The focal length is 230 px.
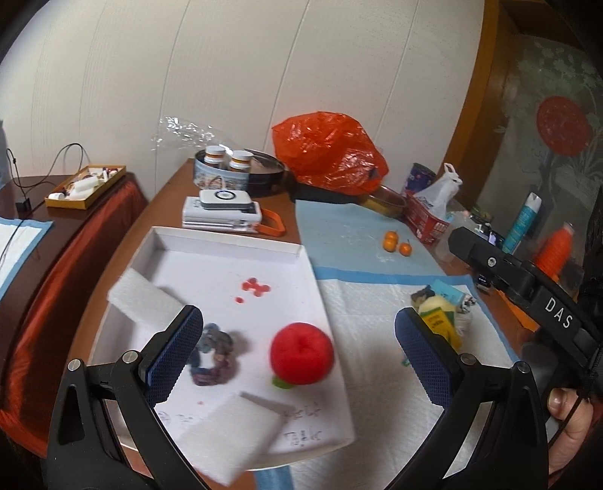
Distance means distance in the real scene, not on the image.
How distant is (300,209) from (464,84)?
3.221 ft

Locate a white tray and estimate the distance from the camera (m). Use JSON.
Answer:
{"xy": [226, 271], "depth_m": 0.338}

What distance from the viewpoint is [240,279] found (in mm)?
333

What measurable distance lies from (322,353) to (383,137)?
83.3cm

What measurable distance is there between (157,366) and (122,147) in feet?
2.968

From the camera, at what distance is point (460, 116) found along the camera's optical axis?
28.93 inches

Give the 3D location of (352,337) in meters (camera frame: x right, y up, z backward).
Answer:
(0.075, -0.126, -0.302)

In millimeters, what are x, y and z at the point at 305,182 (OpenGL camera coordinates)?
(18, 177, -626)

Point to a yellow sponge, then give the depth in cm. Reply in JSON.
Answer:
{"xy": [439, 320], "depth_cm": 26.6}

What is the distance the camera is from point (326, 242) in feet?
1.611

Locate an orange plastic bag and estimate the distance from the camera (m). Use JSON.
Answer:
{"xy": [328, 150], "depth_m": 0.552}

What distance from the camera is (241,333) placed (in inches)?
10.25

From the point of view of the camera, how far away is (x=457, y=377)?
0.185ft

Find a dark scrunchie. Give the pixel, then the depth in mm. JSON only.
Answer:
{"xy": [211, 354], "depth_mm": 222}

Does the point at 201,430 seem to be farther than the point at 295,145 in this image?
No

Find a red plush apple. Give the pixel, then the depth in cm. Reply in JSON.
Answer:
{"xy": [301, 352], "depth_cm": 20.8}

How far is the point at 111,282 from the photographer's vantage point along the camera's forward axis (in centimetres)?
24.2

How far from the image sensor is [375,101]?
693mm

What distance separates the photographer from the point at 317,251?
0.452m

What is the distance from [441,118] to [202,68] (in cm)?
94.5

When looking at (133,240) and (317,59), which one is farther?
(317,59)

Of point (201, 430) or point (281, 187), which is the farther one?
point (281, 187)
